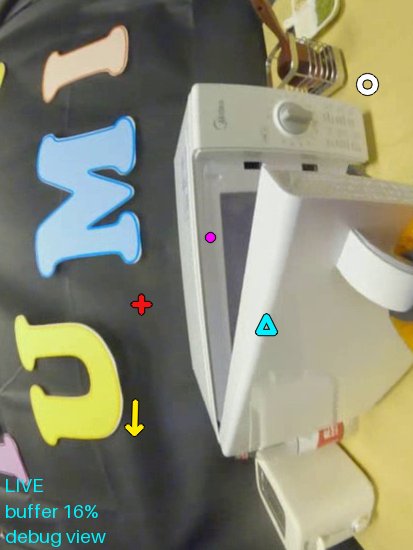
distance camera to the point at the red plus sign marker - 0.718 m
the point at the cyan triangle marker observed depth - 0.151 m
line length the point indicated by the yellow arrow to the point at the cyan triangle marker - 0.692 m
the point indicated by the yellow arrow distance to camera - 0.691 m
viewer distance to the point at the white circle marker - 0.344 m
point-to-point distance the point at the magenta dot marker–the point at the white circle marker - 0.345 m
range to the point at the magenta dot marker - 0.337 m
